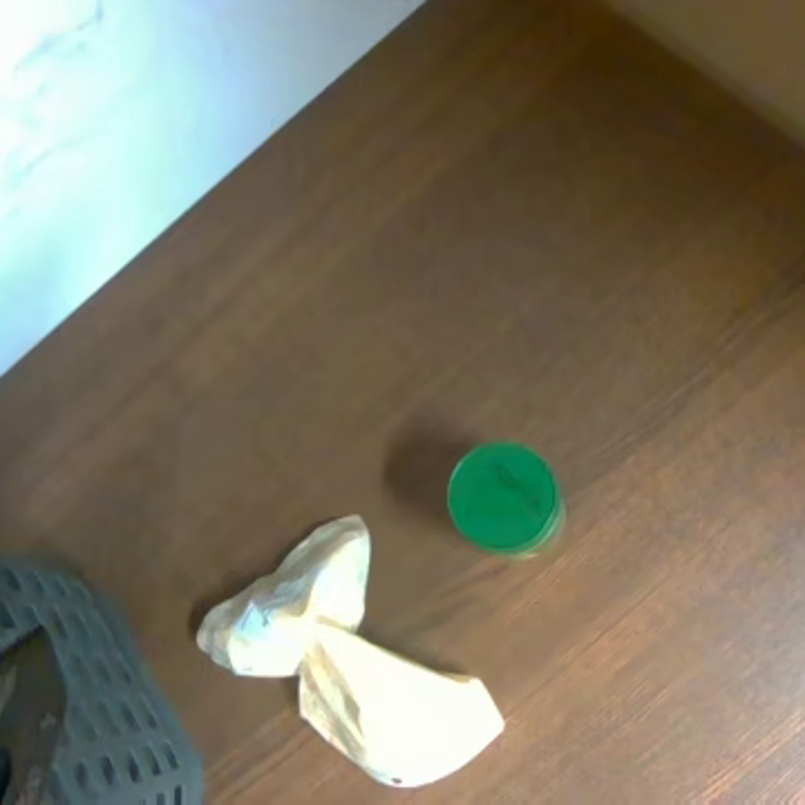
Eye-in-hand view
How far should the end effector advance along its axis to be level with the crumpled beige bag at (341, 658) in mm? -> 270 mm
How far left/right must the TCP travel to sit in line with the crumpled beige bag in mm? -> Left 66 mm
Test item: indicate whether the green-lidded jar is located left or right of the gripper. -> Right
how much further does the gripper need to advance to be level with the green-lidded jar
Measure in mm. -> 302 mm
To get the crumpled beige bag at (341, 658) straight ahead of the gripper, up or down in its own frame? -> Down
